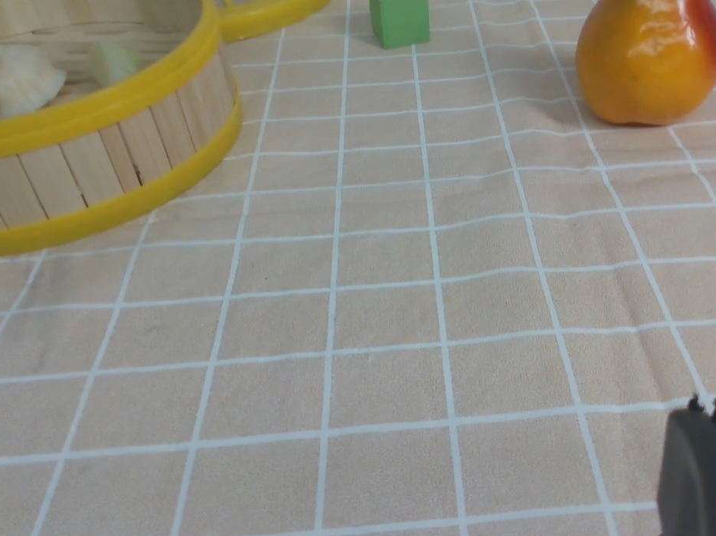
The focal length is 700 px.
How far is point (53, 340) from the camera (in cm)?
30.9
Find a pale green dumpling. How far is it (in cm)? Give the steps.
Location: (112, 59)
Endpoints: (90, 69), (137, 51)
Apparent size = sqrt((137 - 90)^2 + (69 - 51)^2) = 50 px
True size: about 2.9 cm
Distance from the camera = focal length * true size / apparent size = 700 * 2.9 / 50 = 40.6 cm
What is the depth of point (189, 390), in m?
0.286
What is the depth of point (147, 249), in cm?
35.1
